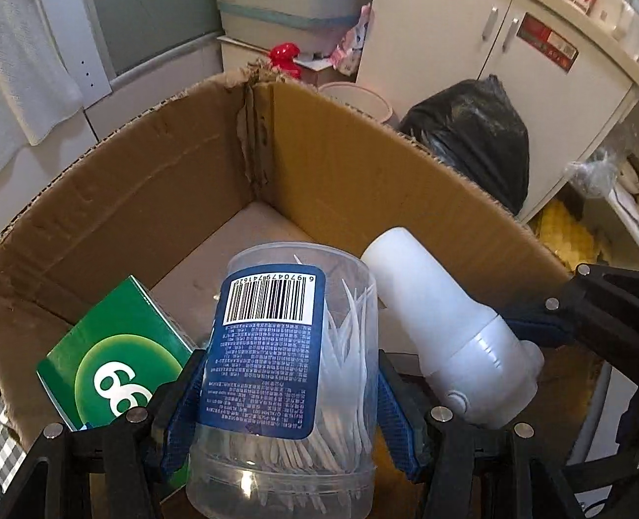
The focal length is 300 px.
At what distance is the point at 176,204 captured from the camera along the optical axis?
8.01 inches

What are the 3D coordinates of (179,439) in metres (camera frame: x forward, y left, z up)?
(0.065, 0.037, -0.049)

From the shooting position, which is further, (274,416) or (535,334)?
(535,334)

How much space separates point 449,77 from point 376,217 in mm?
726

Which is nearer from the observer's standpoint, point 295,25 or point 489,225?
point 489,225

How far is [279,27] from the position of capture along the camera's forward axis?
0.74 meters

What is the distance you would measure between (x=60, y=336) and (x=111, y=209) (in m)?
0.09

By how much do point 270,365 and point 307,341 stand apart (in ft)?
0.04

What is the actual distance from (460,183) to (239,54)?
1.14 m

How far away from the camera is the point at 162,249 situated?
220 mm

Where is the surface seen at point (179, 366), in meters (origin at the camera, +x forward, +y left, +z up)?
(0.112, 0.058, -0.045)

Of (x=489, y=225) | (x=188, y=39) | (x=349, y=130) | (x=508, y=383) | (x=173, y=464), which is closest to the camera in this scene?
(x=173, y=464)

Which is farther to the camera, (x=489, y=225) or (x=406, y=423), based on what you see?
(x=489, y=225)

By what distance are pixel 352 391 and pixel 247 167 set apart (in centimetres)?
20.8

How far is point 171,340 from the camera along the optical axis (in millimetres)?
115

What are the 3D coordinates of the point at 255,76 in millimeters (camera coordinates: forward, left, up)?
(171, 38, 121)

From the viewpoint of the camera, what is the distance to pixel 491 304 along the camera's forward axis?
17.9 centimetres

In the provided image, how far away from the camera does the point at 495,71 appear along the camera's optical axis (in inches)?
22.03

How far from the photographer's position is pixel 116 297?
117 millimetres

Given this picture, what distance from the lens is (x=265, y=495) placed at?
5.8 centimetres

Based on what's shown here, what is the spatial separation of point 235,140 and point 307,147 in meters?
0.06

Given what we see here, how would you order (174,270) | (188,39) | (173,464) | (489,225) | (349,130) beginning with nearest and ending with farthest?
1. (173,464)
2. (489,225)
3. (349,130)
4. (174,270)
5. (188,39)

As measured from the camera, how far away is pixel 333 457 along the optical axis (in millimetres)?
68
